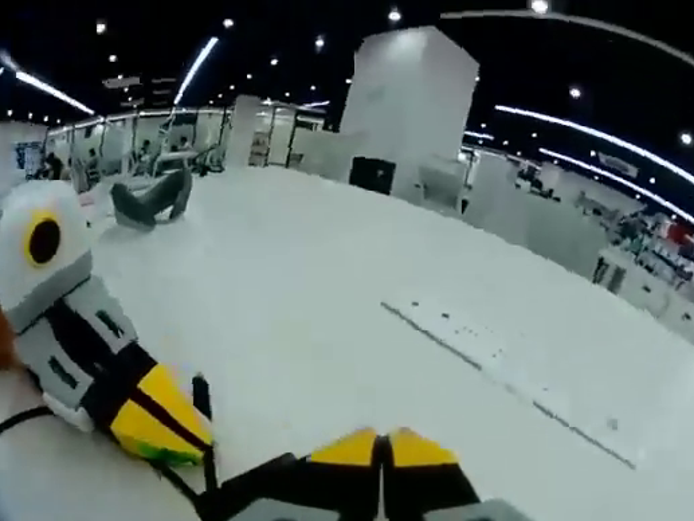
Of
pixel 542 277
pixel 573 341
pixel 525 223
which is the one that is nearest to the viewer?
pixel 573 341

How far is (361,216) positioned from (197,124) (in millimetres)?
5916

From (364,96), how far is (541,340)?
3.189m

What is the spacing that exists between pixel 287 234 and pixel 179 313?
0.848 ft

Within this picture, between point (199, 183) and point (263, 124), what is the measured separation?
5.276 m

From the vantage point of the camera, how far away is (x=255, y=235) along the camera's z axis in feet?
1.443

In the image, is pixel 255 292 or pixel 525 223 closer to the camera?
pixel 255 292

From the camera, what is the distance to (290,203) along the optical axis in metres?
0.698

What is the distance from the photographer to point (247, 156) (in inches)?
214.07

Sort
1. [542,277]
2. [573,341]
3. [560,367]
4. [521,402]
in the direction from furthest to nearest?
[542,277], [573,341], [560,367], [521,402]

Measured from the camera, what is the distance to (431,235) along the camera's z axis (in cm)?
60.4

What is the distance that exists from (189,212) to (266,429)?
1.713ft

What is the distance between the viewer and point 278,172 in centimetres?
136.9

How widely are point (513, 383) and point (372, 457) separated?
0.578 feet

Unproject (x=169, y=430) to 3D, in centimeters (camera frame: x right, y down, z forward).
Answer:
(-8.7, 7.5, 9.7)

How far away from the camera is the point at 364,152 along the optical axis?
2857 mm

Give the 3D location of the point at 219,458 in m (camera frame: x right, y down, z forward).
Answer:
(-0.073, 0.102, 0.113)

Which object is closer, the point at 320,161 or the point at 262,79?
the point at 320,161

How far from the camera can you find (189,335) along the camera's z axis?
0.202 m

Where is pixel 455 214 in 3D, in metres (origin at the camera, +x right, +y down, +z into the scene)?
(0.916, -0.414, 2.277)

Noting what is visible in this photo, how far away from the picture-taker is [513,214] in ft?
2.674

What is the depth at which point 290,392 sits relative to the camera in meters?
0.167
